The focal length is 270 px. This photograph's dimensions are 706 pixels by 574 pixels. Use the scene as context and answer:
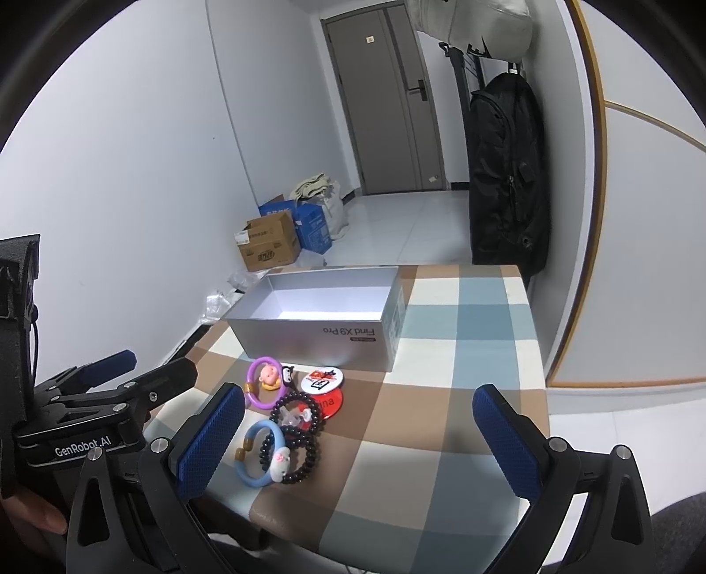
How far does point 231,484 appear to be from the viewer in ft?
0.574

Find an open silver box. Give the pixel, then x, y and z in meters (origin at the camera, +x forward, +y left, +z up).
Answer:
[318,337], at (0.251, 0.039, -0.029)

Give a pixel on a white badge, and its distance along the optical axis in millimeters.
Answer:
(321,379), 251 millimeters

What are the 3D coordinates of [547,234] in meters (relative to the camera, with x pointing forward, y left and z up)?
(0.429, -0.367, 0.141)

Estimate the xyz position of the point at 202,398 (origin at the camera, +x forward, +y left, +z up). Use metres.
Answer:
(0.265, 0.184, -0.106)

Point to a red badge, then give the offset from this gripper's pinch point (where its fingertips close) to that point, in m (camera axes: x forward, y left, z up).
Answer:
[331, 404], offset (0.099, 0.027, -0.050)

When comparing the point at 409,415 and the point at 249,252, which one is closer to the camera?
the point at 409,415

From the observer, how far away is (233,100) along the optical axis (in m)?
1.038

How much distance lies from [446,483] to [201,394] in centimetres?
27.2

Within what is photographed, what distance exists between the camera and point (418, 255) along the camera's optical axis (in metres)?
1.330

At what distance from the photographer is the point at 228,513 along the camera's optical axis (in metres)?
0.153

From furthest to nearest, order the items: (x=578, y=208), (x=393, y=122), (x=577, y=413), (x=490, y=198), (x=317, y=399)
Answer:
(x=393, y=122)
(x=577, y=413)
(x=490, y=198)
(x=578, y=208)
(x=317, y=399)

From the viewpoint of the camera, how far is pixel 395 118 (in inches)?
78.51

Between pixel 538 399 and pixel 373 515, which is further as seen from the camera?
pixel 538 399

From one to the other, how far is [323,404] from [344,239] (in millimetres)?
1539

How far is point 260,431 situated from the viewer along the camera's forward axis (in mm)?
221

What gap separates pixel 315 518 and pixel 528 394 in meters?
0.195

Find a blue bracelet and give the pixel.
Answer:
[247,475]

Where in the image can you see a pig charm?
(269, 376)

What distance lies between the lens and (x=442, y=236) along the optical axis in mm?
1470

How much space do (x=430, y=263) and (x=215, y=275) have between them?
1025 millimetres

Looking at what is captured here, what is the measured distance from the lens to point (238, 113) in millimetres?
1098
